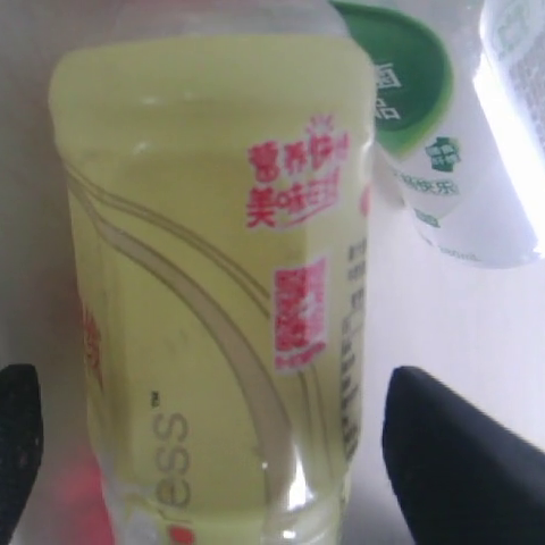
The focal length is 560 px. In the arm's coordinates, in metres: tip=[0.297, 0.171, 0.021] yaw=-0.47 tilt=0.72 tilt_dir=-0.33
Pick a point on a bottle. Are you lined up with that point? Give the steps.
Bottle: pixel (215, 130)
Going straight down, the gripper lands at: (218, 410)
Gap right in the image ~ -0.013 m
Gap up in the image ~ 0.059 m
Image right, in the arm's axes = (cos(yaw), sin(yaw)) = (cos(-0.47), sin(-0.47)) = (0.892, -0.453)
Image up, in the arm's axes = (-sin(yaw), cos(yaw)) = (0.453, 0.892)
Move = gap right * image right + gap up * image up = -0.013 * (0.892, -0.453) + 0.059 * (0.453, 0.892) = (0.015, 0.059) m
Target = tip + move = (0.297, 0.171) + (0.015, 0.059) = (0.312, 0.230) m
Distance to move = sqrt(0.015**2 + 0.059**2) = 0.061 m
Lined up (within 0.02 m)? 0.061 >= 0.02, so no
